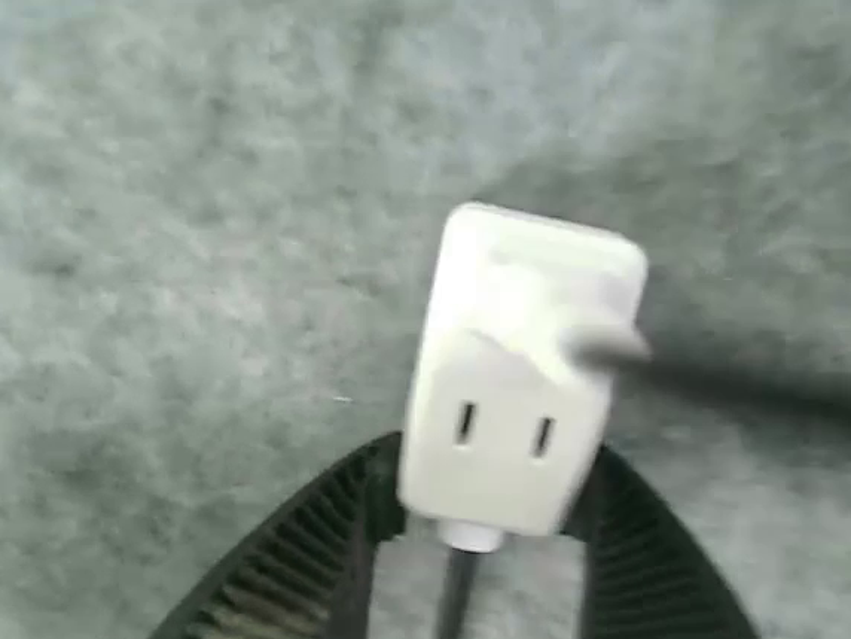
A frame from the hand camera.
**Question:** Give your best guess for how wide the white outlet socket at (499, 443) is. [centimetres]
**Answer:** Best guess: 2.9 centimeters.

**Question:** The white outlet socket at (499, 443): how long, in centimetres?
**Answer:** My estimate is 5.1 centimeters.

**Question:** If I'm looking through this camera, how far away is the white outlet socket at (499, 443), in centimetres?
**Answer:** Looks like 10.4 centimeters.

